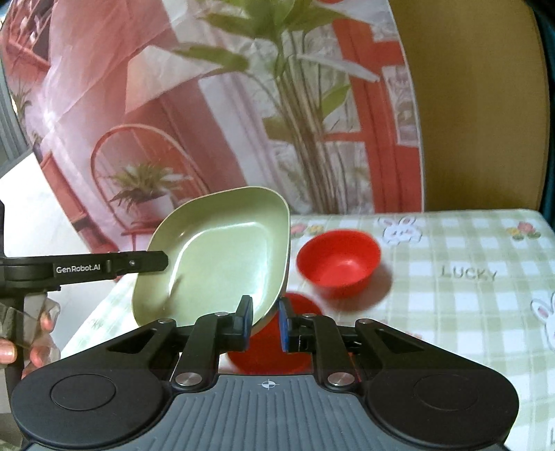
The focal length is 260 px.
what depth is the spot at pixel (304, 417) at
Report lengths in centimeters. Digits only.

4.5

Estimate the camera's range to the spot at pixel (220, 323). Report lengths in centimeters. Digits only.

9.1

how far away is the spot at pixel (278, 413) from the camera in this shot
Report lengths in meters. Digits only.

0.046

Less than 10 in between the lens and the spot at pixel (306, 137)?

No.

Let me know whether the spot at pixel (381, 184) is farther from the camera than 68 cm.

No.

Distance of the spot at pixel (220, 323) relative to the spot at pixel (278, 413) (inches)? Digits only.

1.9

